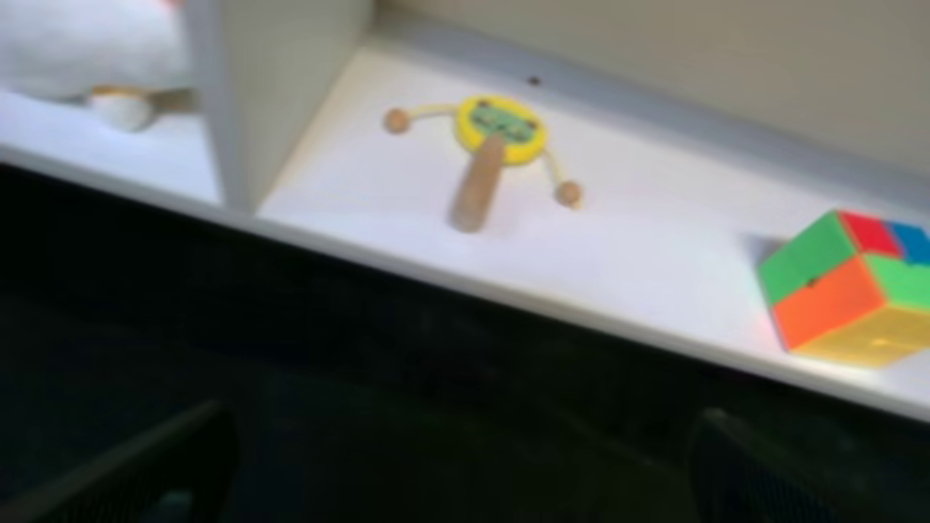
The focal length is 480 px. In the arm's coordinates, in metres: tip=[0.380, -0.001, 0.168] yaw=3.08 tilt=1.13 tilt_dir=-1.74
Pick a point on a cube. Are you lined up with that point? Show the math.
Cube: pixel (850, 284)
Spot straight below the gripper: (390, 519)
Offset right in the image ≈ 0.171 m
Offset up in the image ≈ 0.081 m
Image right, in the arm's axes = (cos(yaw), sin(yaw)) = (cos(3.08), sin(3.08)) = (-0.998, 0.062)
Image up, in the arm's axes = (-sin(yaw), cos(yaw)) = (-0.062, -0.998)
Move = offset right * image right + offset up * image up = 0.171 * (-0.998, 0.062) + 0.081 * (-0.062, -0.998) = (-0.176, -0.070) m
New position = tip + move = (0.380, -0.001) + (-0.176, -0.070) = (0.204, -0.071) m
Length of the move = sqrt((-0.176)^2 + (-0.070)^2) = 0.189 m
Lined up (within 0.02 m)? 0.189 >= 0.02, so no
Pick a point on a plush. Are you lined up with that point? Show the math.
Plush: pixel (80, 51)
Spot straight below the gripper: (390, 519)
Offset right in the image ≈ -0.142 m
Offset up in the image ≈ 0.131 m
Image right, in the arm's axes = (cos(yaw), sin(yaw)) = (cos(3.08), sin(3.08)) = (-0.998, 0.062)
Image up, in the arm's axes = (-sin(yaw), cos(yaw)) = (-0.062, -0.998)
Move = offset right * image right + offset up * image up = -0.142 * (-0.998, 0.062) + 0.131 * (-0.062, -0.998) = (0.134, -0.140) m
New position = tip + move = (0.380, -0.001) + (0.134, -0.140) = (0.514, -0.141) m
Length of the move = sqrt(0.134^2 + (-0.140)^2) = 0.194 m
Lined up (within 0.02 m)? 0.194 >= 0.02, so no
